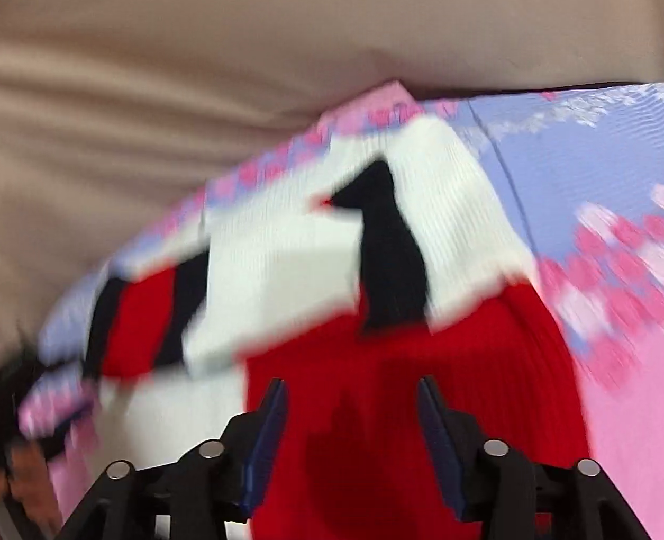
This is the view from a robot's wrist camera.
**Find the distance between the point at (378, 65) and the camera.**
About 309 mm.

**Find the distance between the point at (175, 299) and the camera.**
About 284 mm.

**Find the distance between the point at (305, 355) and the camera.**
About 213 mm.

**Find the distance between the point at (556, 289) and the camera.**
About 184 mm.

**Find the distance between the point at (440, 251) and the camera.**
About 202 mm.

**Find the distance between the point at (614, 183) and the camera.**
About 197 mm.

